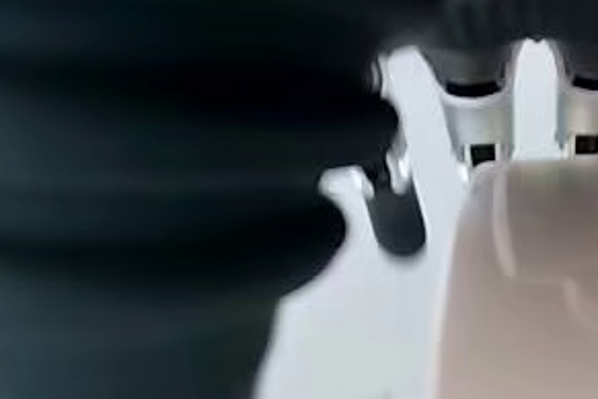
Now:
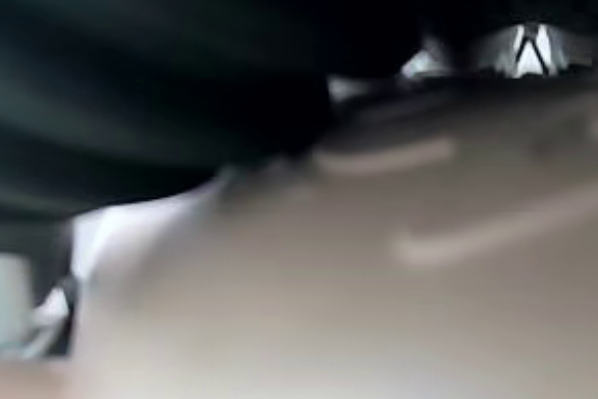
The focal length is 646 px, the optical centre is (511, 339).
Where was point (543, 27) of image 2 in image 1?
on the gripper
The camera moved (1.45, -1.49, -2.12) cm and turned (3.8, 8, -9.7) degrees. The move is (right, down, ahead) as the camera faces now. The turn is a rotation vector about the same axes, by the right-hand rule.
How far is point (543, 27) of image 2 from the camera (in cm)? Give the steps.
In image 1: it moves with the camera, so can't triangulate
Depth by eye ≈ 8.8 cm
